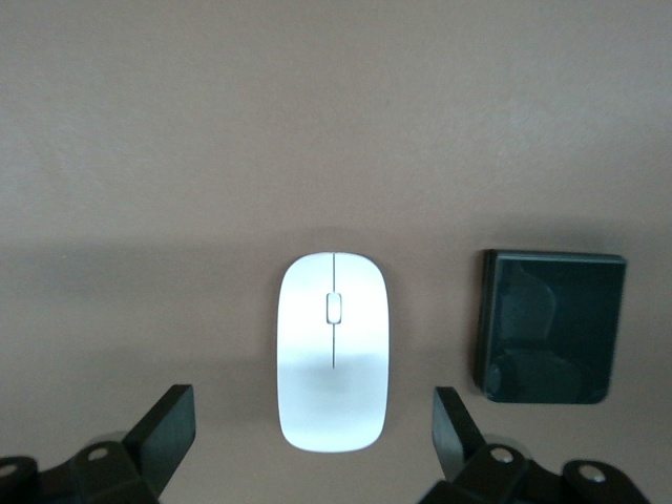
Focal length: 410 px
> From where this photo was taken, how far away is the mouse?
Depth: 19.9 cm.
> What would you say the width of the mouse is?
It measures about 5.5 cm.
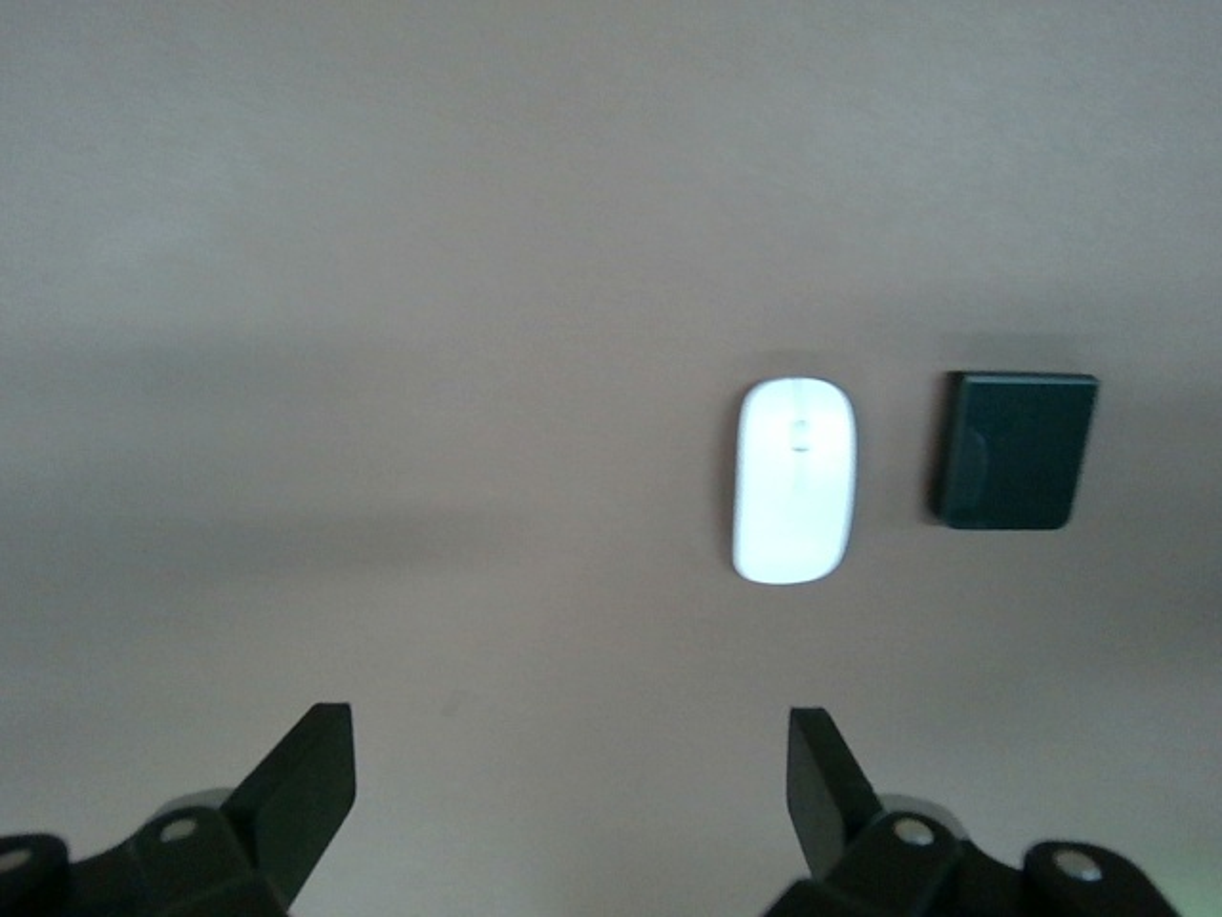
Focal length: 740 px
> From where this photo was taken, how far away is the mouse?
Depth: 36.7 cm.
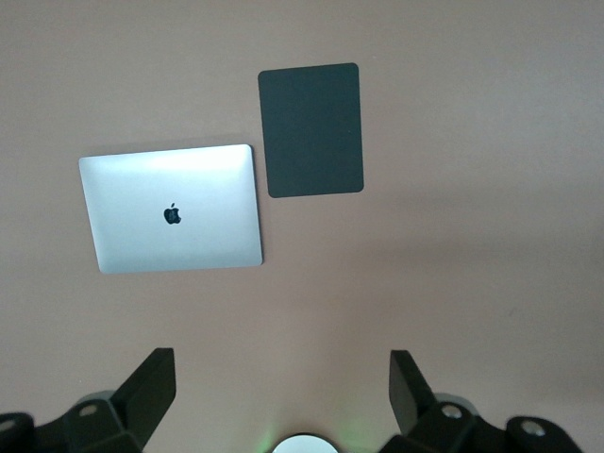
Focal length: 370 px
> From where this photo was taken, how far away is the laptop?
Depth: 63.8 cm.
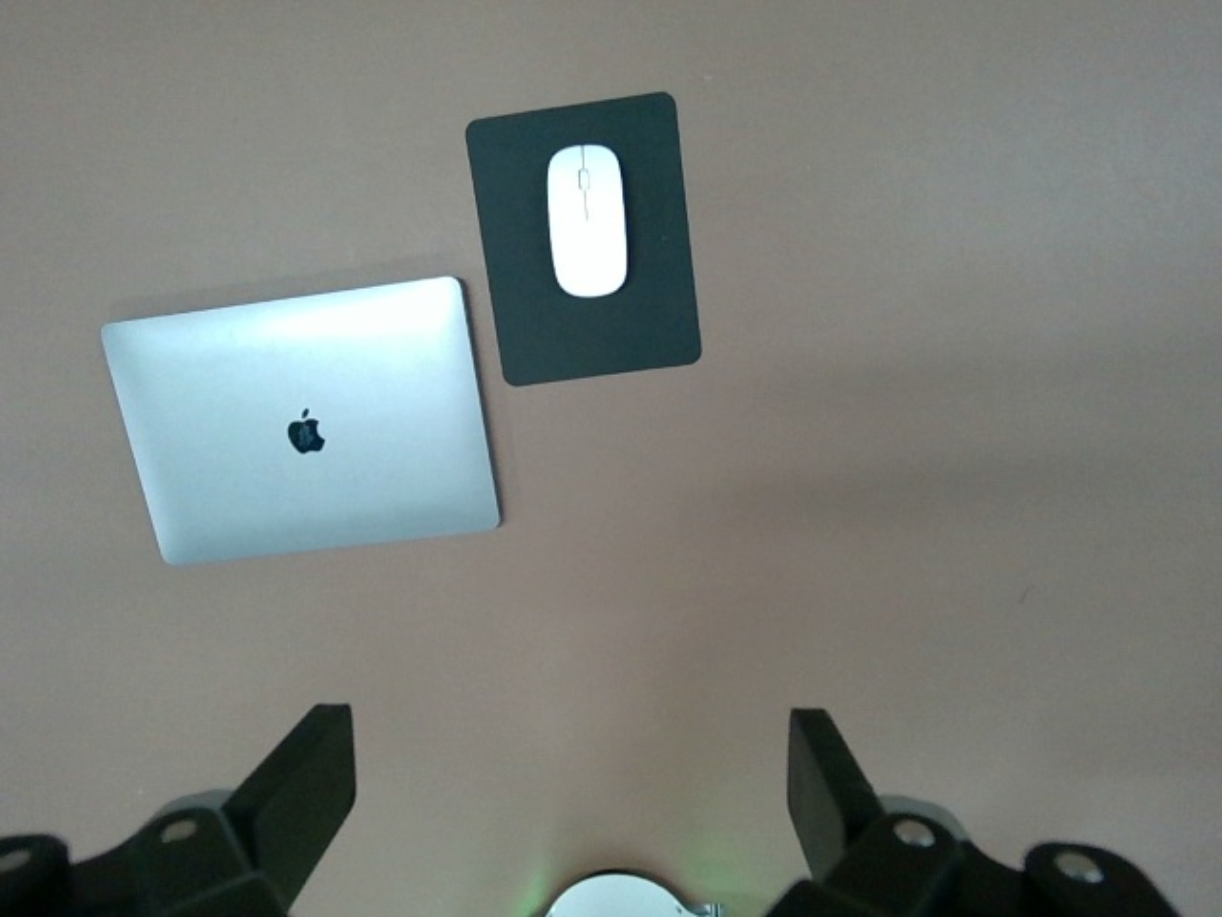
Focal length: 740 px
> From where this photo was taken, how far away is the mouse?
Depth: 56.7 cm.
